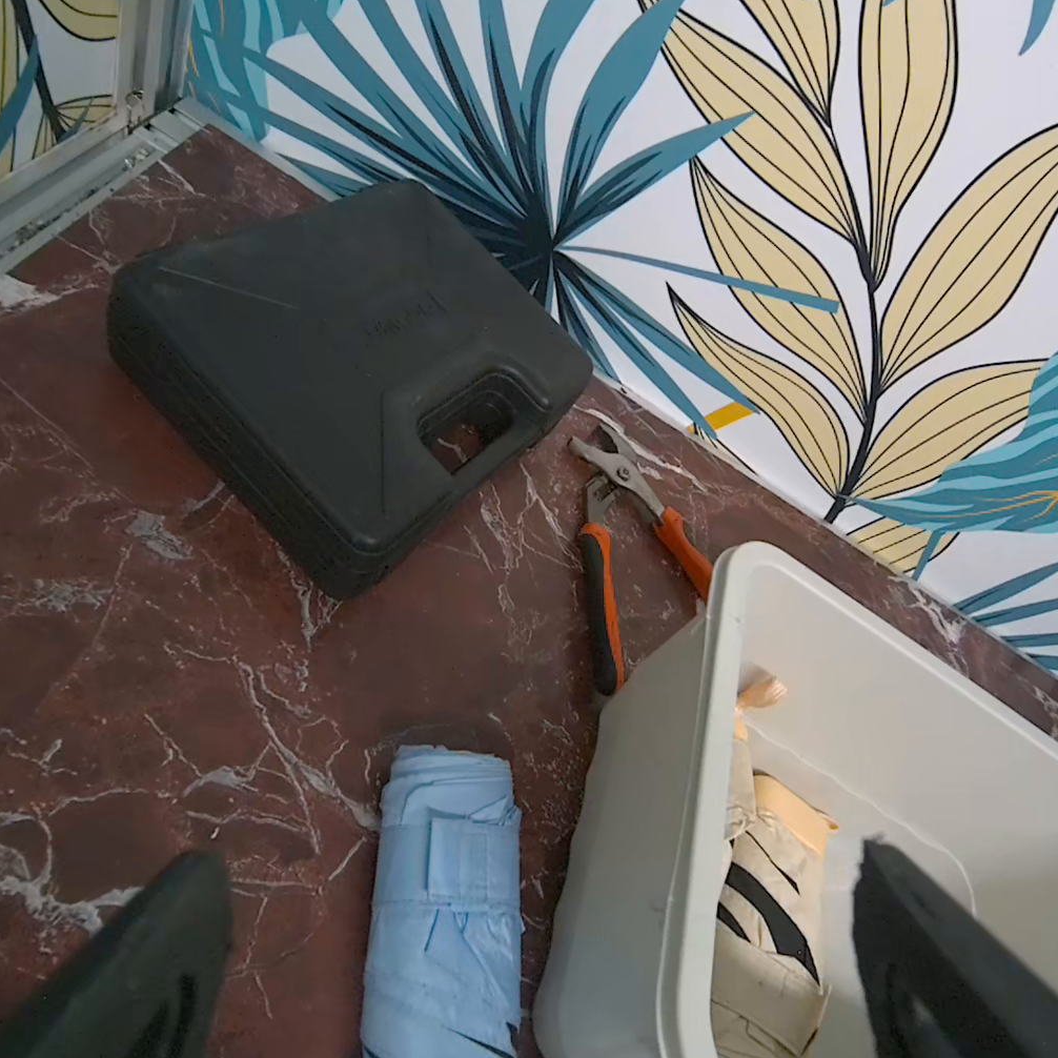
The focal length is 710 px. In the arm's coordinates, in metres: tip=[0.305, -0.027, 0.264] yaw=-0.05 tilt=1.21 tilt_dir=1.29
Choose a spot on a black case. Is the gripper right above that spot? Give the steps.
Black case: pixel (316, 340)
Going straight down, the gripper lands at: (183, 1009)
Gap right in the image ≈ -0.024 m (as if seen from straight overhead; perspective puts the point's pixel right of the landing spot)
Gap up in the image ≈ 0.268 m
Image right, in the arm's axes = (cos(yaw), sin(yaw)) = (cos(-0.05), sin(-0.05)) = (0.999, -0.050)
Image up, in the arm's axes = (-sin(yaw), cos(yaw)) = (0.050, 0.999)
Move = gap right × image right + gap up × image up = -0.024 × (0.999, -0.050) + 0.268 × (0.050, 0.999) = (-0.011, 0.269) m
Target = tip + move = (0.305, -0.027) + (-0.011, 0.269) = (0.294, 0.242) m
Length of the move = √((-0.011)² + 0.269²) = 0.269 m
Lined up (within 0.02 m)? 0.269 ≥ 0.02, so no
